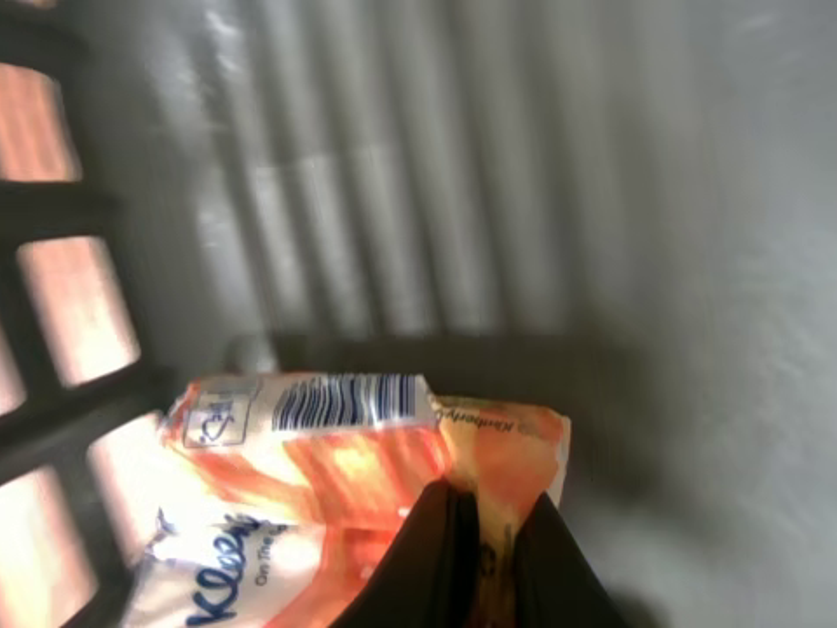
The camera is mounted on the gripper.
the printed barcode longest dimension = 23 mm
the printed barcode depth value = 96 mm
